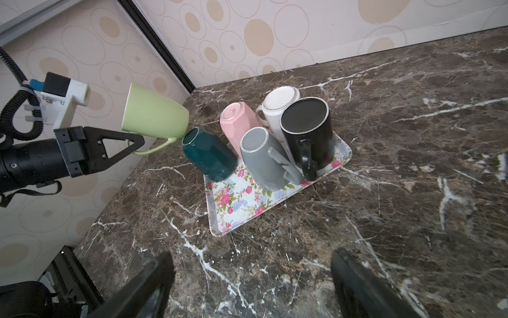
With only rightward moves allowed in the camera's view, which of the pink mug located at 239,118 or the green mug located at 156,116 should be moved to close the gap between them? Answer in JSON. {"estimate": "the green mug"}
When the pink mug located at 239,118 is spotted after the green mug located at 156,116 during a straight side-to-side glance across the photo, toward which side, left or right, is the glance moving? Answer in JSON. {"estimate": "right"}
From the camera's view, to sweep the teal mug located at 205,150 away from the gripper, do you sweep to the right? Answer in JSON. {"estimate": "no"}
